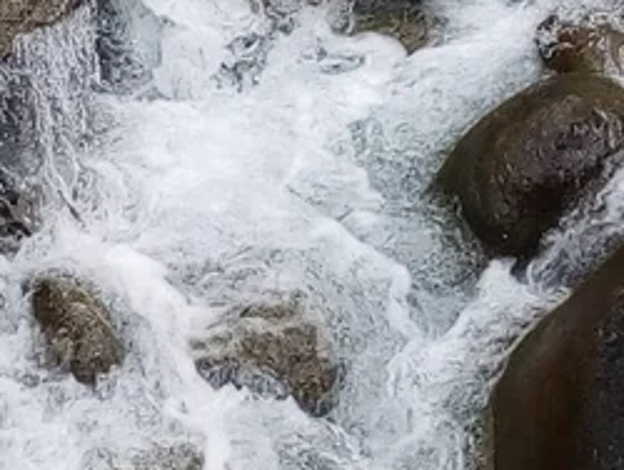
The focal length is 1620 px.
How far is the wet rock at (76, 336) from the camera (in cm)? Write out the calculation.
Endpoints: (42, 275), (95, 382)
True span ~ 32.8 cm
Span in the image = sqrt((95 - 42)**2 + (382 - 275)**2) = 119 px
Distance from the camera = focal length * true span / span in the image = 1620 * 32.8 / 119 = 446.5 cm
